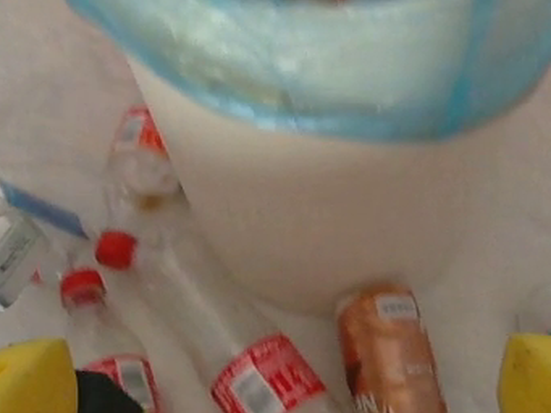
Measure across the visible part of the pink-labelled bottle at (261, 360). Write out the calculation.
Real span: about 5.9 cm
Opposite edges: (214, 399), (289, 338)
Span in pixels = sqrt((289 - 214)^2 + (399 - 338)^2) = 97 px
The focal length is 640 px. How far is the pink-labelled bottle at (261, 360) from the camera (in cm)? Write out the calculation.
Depth = focal length * real span / span in pixels = 640 * 5.9 / 97 = 38.9 cm
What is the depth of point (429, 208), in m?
0.351
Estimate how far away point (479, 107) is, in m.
0.271
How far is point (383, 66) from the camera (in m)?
0.236
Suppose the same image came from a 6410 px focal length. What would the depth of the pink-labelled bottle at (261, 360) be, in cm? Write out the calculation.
Depth = focal length * real span / span in pixels = 6410 * 5.9 / 97 = 389.9 cm
